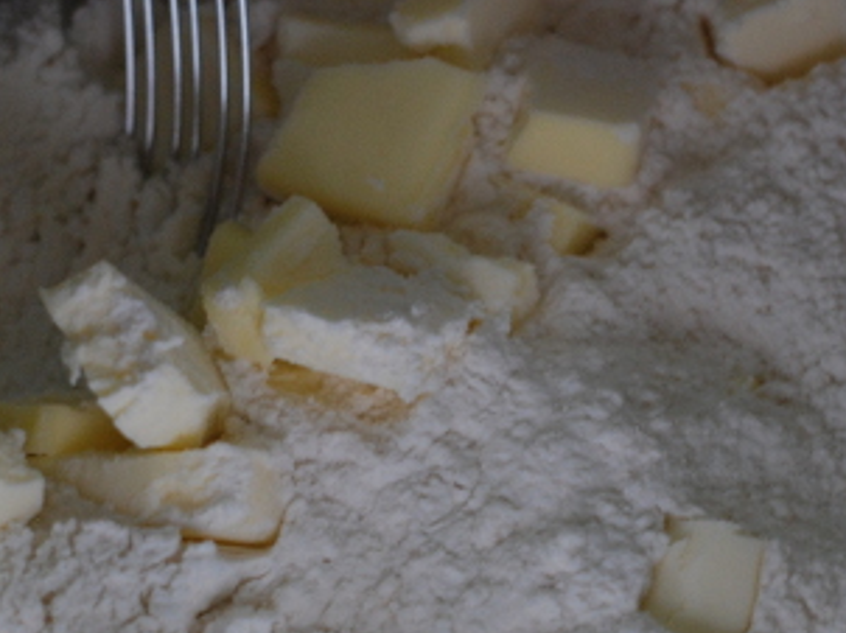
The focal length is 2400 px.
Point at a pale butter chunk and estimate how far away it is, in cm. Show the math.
Pixel: (186, 488)
Edges: (49, 471), (284, 502)
Span in the image = √((284 − 49)² + (502 − 471)²) = 237 px
Actual span ≈ 2.5 cm
Depth = focal length × actual span ÷ span in the image = 2400 × 2.5 ÷ 237 = 25.3 cm
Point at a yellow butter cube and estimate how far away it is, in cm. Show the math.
Pixel: (376, 141)
Edges: (259, 175), (477, 107)
Span in the image = √((477 − 259)² + (175 − 107)²) = 228 px
Actual span ≈ 2.7 cm
Depth = focal length × actual span ÷ span in the image = 2400 × 2.7 ÷ 228 = 28.4 cm
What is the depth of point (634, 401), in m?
0.26
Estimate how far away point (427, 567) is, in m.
0.26
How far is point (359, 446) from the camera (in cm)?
26.3
